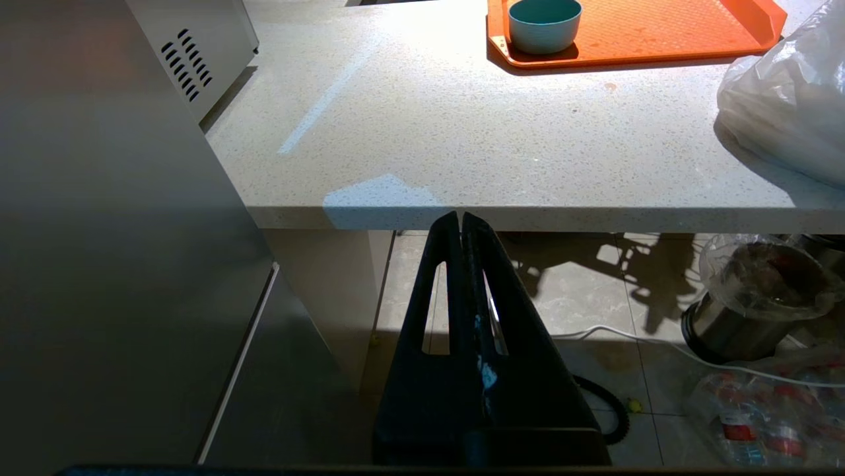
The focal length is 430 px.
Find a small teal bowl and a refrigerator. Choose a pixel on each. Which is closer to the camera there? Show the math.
Small teal bowl: pixel (535, 37), depth ≈ 62.9 cm
Refrigerator: pixel (168, 369), depth ≈ 31.4 cm
Depths: 31.4 < 62.9
Answer: refrigerator
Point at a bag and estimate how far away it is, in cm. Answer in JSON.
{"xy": [781, 90], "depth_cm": 38.5}
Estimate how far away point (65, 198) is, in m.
0.235
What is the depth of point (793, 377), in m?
0.964
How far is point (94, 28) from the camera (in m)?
0.255
